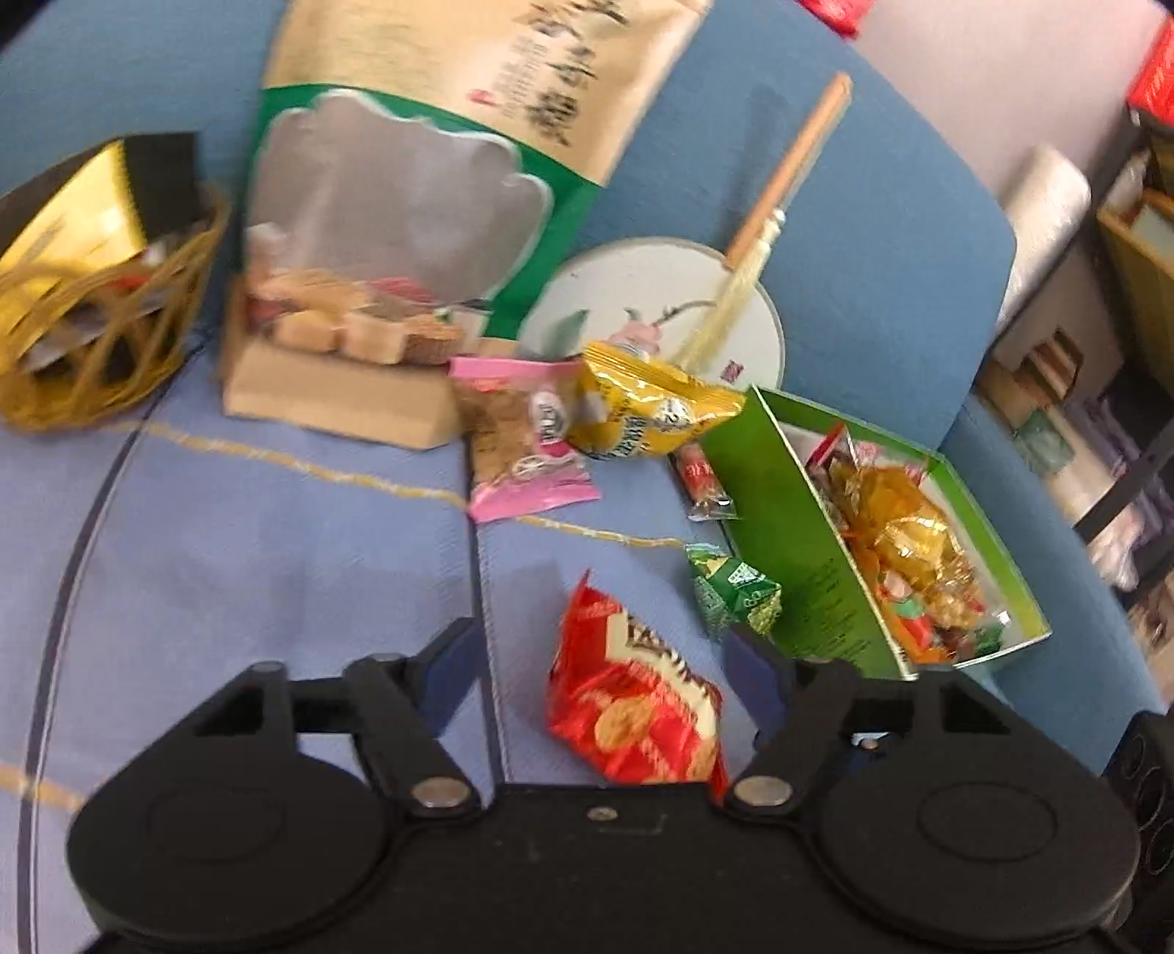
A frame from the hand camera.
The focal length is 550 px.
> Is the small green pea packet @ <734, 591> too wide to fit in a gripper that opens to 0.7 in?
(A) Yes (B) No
(A) Yes
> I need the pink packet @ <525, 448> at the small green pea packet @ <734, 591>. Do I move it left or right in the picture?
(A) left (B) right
(B) right
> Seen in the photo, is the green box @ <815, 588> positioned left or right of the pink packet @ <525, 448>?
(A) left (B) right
(B) right
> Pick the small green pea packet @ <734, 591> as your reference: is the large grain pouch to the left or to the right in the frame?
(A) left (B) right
(A) left
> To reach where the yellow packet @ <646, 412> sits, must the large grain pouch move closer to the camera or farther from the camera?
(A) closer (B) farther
(B) farther
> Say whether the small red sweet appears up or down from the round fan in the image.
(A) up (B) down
(B) down
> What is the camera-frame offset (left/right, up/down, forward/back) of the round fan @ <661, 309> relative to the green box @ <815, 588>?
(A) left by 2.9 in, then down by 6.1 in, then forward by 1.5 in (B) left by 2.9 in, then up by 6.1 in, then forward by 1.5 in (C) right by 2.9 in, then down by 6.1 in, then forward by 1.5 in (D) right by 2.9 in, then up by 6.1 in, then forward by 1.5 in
(B) left by 2.9 in, then up by 6.1 in, then forward by 1.5 in
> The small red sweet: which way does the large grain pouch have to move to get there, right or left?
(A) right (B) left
(A) right
